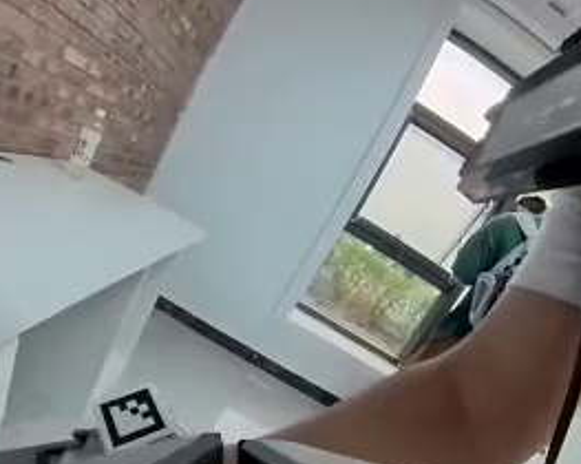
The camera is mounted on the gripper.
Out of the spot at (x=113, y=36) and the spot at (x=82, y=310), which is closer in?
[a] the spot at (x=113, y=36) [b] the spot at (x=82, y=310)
b
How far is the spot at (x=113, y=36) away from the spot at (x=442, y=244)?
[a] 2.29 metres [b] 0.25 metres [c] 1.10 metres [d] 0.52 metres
a
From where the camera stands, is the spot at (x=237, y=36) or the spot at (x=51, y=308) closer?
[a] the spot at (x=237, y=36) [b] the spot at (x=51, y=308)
b
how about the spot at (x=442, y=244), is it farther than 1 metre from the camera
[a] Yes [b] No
a
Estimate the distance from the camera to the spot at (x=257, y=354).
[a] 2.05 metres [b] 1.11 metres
a
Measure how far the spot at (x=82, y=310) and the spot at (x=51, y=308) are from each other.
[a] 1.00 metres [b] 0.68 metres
b
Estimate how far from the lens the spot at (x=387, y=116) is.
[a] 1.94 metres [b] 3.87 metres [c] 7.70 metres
a
